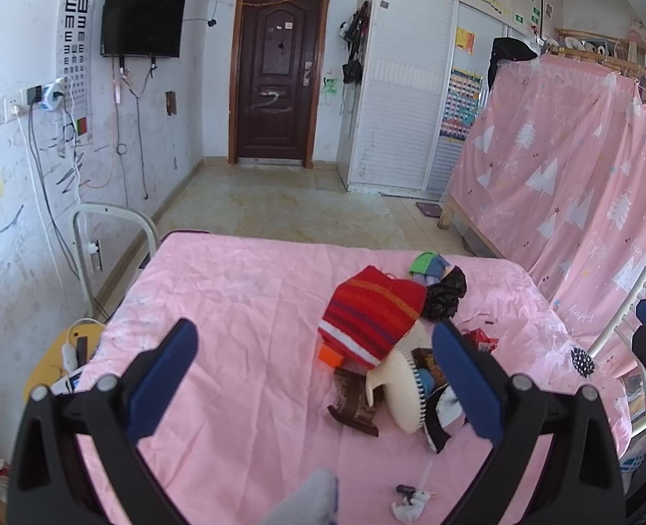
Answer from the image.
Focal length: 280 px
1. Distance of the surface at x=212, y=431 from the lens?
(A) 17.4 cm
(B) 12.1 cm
A
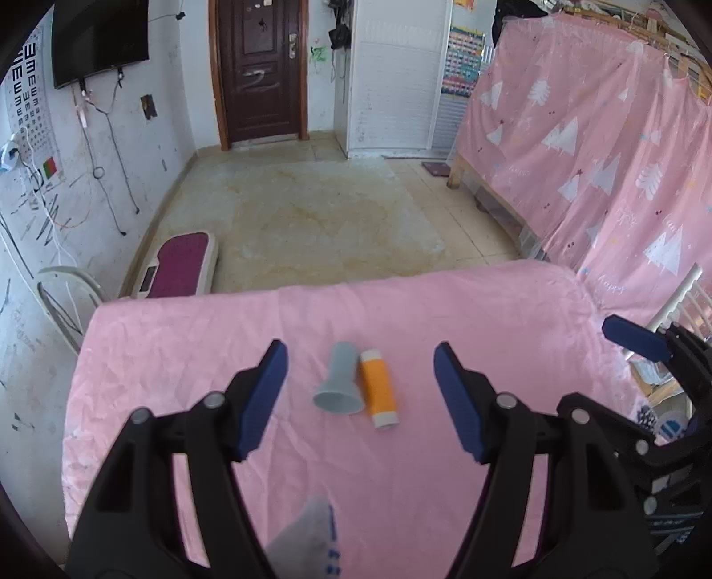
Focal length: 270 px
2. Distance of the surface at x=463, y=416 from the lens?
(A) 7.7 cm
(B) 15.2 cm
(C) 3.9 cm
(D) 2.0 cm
A
